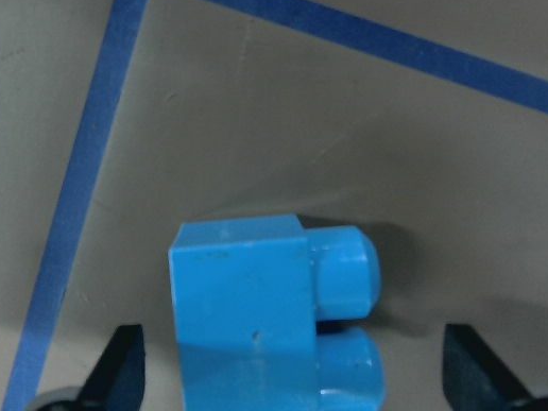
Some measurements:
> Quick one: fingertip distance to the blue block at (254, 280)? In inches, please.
1.6 in
